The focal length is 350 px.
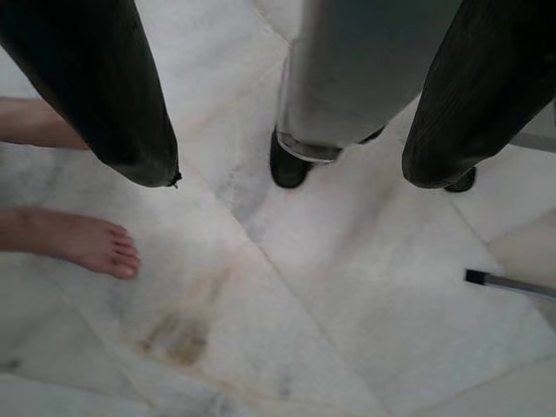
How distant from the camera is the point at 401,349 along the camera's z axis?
2.012 ft

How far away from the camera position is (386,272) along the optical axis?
0.615 m

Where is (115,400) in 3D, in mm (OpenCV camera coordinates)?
(-284, 324, 599)

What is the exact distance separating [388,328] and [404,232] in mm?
172

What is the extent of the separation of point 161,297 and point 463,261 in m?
0.538

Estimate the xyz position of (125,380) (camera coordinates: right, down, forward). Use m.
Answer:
(-0.266, 0.291, 0.600)

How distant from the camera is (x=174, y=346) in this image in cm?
60.5

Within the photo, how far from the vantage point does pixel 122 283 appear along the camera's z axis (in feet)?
1.992

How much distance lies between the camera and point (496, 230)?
622mm

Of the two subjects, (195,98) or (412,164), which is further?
(195,98)

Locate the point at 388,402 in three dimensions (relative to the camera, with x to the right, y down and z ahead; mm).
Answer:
(193, 333, 610)

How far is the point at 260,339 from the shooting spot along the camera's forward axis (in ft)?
2.001

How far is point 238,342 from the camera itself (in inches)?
23.97

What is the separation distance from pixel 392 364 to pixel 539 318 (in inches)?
10.92

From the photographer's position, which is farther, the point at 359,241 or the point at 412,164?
the point at 359,241

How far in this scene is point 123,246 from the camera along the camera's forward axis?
1.960ft

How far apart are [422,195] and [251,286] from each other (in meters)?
0.343

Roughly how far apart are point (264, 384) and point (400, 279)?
302mm

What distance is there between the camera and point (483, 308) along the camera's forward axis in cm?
61.8

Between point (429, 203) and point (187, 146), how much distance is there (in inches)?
17.39
